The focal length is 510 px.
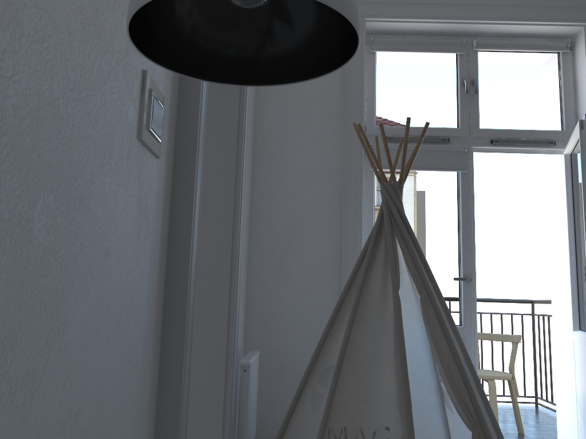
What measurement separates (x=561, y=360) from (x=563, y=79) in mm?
1690

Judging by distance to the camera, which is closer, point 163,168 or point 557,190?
point 163,168

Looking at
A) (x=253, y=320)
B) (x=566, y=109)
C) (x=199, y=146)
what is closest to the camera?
(x=199, y=146)

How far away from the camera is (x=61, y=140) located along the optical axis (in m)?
0.61

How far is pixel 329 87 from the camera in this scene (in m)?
2.90

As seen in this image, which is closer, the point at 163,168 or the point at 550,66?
the point at 163,168

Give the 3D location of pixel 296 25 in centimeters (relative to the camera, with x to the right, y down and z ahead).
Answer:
(0, -20, 52)

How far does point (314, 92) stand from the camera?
9.51 feet

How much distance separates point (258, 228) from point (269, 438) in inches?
43.1

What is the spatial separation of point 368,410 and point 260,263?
1.15 m

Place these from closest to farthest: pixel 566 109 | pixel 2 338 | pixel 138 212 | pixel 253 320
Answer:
pixel 2 338 → pixel 138 212 → pixel 253 320 → pixel 566 109

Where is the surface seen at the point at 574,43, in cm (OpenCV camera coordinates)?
(168, -107, 303)

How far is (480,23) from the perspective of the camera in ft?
9.64

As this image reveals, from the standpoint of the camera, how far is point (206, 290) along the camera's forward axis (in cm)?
192

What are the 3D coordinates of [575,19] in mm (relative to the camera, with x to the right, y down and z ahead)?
(1619, -1172, 2904)

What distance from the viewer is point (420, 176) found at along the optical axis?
2.95m

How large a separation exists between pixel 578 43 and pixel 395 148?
49.2 inches

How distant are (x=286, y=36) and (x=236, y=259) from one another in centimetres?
147

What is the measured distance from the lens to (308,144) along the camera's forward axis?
9.36ft

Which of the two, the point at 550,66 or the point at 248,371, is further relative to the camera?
the point at 550,66

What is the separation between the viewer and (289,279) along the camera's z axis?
2.74 meters

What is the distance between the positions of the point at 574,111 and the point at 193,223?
8.95ft

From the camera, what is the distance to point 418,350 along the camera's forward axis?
2.21 metres
